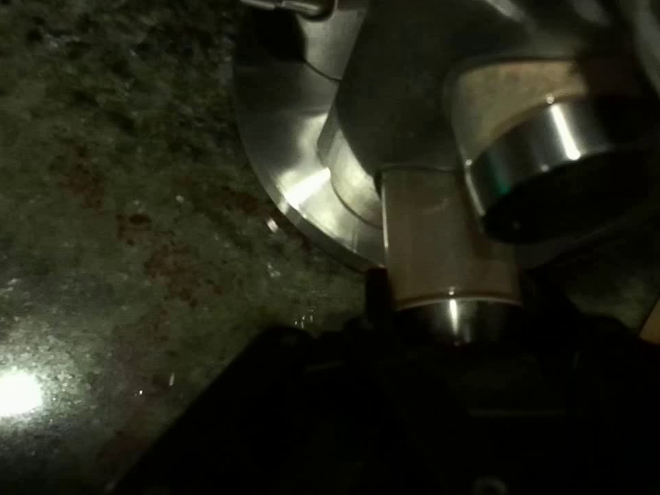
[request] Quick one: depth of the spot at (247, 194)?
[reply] 23.6 centimeters.
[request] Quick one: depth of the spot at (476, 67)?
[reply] 11.2 centimeters.
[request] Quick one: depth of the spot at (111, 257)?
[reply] 21.6 centimeters.
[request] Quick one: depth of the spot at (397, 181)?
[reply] 16.3 centimeters.
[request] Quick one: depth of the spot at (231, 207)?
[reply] 23.2 centimeters.
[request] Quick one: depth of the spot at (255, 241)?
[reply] 23.0 centimeters.
